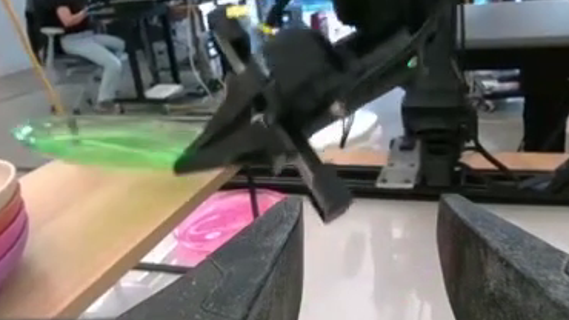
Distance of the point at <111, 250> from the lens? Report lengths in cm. About 34.1 cm.
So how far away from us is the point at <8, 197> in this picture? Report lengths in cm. That's 29.5 cm.
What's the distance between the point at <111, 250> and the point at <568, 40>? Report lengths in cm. About 81.5 cm, straight-line.
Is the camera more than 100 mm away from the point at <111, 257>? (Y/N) Y
